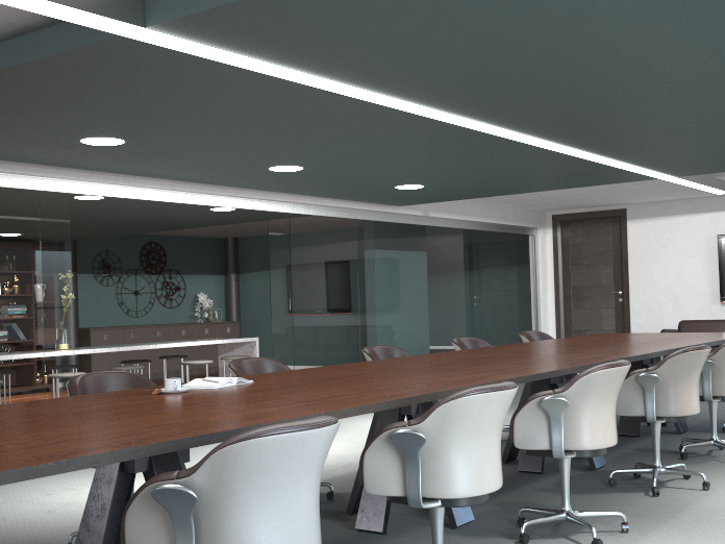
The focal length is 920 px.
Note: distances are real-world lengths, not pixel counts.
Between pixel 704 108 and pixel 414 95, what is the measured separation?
5.51 feet

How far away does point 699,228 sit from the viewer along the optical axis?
36.6ft

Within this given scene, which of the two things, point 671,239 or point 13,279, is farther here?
point 671,239

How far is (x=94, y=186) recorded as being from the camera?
6.69 metres

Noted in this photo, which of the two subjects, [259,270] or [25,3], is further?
[259,270]

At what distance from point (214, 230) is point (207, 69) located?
34.3 ft

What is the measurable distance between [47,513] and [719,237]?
8.59 m

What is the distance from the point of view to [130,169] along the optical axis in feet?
21.5

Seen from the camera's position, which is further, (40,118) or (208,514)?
(40,118)

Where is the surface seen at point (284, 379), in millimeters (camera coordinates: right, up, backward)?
(-351, -489, -4191)

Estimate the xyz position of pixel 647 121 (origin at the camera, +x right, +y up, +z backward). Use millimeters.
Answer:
(1637, 865, -5274)

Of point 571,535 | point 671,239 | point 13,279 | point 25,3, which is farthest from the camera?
point 671,239

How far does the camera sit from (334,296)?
29.0ft

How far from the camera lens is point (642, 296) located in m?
11.6

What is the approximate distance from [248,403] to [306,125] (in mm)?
2307

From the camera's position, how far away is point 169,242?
14.9 metres

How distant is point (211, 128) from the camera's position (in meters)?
5.15

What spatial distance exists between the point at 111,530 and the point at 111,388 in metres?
1.44

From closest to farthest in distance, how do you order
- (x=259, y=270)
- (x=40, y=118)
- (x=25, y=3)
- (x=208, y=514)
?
1. (x=208, y=514)
2. (x=25, y=3)
3. (x=40, y=118)
4. (x=259, y=270)

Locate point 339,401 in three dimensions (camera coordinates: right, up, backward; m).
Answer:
(-0.08, -0.45, -3.17)

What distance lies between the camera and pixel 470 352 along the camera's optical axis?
582 centimetres

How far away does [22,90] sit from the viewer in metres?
4.16

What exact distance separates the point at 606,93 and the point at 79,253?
1047 cm
